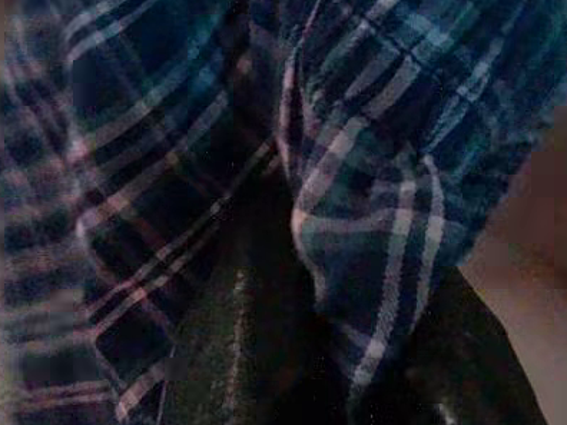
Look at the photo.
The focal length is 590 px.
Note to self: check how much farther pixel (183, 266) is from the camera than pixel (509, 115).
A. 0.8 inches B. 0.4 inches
A. 0.8 inches
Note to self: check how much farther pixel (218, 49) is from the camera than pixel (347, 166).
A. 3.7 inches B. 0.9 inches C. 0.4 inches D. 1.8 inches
B. 0.9 inches
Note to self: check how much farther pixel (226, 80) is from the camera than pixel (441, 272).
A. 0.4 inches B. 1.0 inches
B. 1.0 inches
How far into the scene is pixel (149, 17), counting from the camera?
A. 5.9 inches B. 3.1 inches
B. 3.1 inches
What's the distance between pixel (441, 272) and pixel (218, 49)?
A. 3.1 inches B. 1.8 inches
B. 1.8 inches
